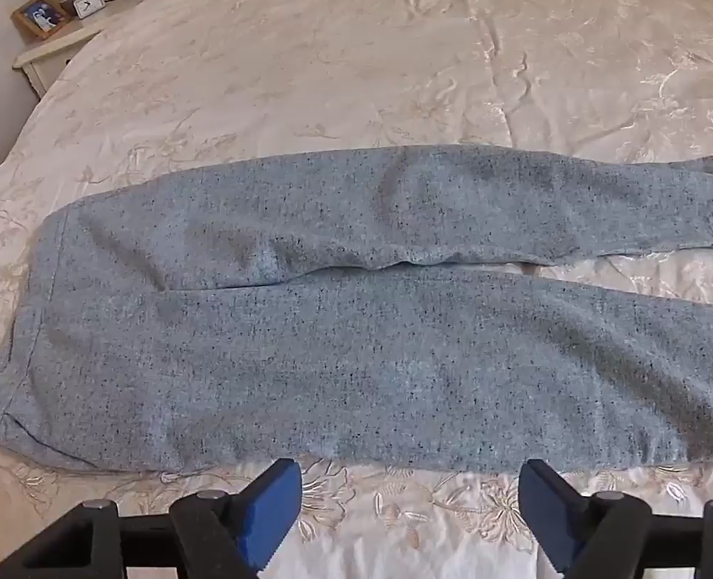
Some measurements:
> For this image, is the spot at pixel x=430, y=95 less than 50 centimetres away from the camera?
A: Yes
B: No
B
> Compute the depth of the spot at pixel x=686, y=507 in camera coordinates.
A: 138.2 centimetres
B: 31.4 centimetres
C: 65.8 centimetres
B
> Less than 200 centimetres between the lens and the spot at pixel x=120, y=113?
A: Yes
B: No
A
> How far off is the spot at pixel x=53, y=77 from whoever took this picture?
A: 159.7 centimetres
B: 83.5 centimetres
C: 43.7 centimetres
A
